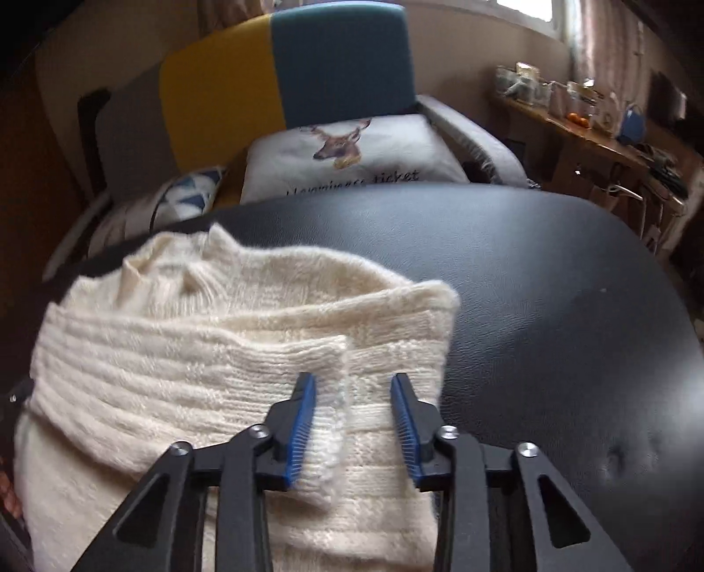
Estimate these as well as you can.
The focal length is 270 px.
Question: From this vantage point, how far off is the surface at (156,301), in meters?
Answer: 0.173 meters from the camera.

Question: how far apart the surface at (199,268) and the cream sweater at (185,369)
Report lengths in meters. If it isn't there, say 'n/a'.
Answer: Roughly 0.088 meters in a straight line.

Question: Point to the deer cushion, then give the depth in meters. If it isn't there, say 'n/a'.
Answer: (353,153), 0.497 meters

Question: Find a black bench. Give the pixel, then the depth in meters. If it isn't there, say 'n/a'.
Answer: (550,281), 0.179 meters

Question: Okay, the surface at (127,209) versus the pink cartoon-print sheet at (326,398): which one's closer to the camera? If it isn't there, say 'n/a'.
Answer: n/a

